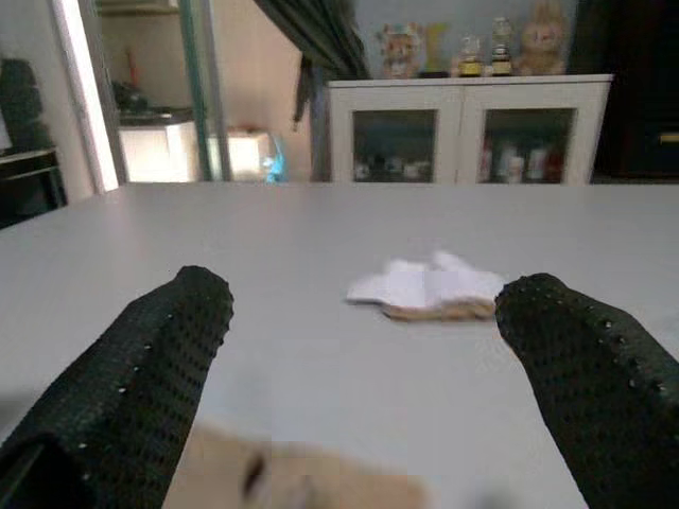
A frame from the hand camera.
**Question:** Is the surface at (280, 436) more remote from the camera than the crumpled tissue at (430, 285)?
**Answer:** Nope

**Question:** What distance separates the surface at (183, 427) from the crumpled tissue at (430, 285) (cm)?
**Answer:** 29.0 cm

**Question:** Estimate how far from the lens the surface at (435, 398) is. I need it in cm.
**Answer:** 23.6 cm

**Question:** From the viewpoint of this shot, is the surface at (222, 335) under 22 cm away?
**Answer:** Yep

